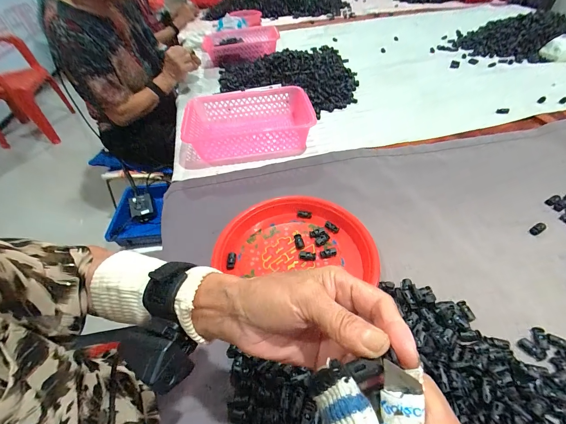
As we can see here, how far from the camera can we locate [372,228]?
492mm

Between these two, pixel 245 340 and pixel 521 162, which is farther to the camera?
pixel 521 162

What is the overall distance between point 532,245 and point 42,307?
658 mm

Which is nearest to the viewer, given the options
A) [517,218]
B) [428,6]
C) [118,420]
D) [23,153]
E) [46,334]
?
[46,334]

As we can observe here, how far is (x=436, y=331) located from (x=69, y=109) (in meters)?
2.423

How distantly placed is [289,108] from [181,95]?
0.411 meters

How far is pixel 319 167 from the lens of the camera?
62.0 cm

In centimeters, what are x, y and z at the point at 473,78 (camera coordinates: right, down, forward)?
(61.1, -42.9, 86.7)

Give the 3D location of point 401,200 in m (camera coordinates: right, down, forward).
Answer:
(0.227, -0.021, 0.519)

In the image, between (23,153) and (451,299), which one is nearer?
(451,299)

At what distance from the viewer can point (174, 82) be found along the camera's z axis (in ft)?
3.011

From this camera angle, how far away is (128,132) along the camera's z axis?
2.880 ft

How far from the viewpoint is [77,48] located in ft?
2.353

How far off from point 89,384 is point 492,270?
1.799 ft

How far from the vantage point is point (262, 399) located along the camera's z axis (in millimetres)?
310

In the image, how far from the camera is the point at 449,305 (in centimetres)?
38.1

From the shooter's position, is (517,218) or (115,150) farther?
(115,150)

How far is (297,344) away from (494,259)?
1.378 feet

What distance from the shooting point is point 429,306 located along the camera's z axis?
0.370 metres

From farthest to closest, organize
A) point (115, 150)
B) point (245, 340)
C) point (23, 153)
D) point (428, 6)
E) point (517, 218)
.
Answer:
point (23, 153), point (428, 6), point (115, 150), point (517, 218), point (245, 340)

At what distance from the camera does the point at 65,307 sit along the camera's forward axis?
9.42 inches

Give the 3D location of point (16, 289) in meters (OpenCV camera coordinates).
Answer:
(-0.200, 0.058, 0.203)

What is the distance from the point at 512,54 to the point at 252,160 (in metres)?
1.009
